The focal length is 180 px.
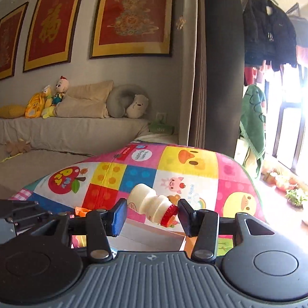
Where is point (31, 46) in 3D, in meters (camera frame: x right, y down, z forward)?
(-1.340, -1.199, 1.315)

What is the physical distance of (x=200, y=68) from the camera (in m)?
0.731

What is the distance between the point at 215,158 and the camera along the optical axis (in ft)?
2.004

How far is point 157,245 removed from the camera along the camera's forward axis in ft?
1.233

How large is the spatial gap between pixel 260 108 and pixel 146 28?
111.0cm

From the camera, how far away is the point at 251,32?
3.302ft

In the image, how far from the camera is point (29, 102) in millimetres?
1442

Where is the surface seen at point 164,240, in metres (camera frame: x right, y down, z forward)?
(0.024, 0.195, 0.366)

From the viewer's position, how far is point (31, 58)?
1.353 m

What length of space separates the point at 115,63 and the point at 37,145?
0.969 meters

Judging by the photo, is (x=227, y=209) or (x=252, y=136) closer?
(x=227, y=209)

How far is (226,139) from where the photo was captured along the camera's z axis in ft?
3.278

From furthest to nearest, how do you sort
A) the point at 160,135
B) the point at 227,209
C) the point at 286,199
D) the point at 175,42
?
1. the point at 286,199
2. the point at 175,42
3. the point at 160,135
4. the point at 227,209

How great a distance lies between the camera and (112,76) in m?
1.321

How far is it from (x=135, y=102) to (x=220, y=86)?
620 mm

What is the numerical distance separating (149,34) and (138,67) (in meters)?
0.299

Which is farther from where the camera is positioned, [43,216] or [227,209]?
[227,209]
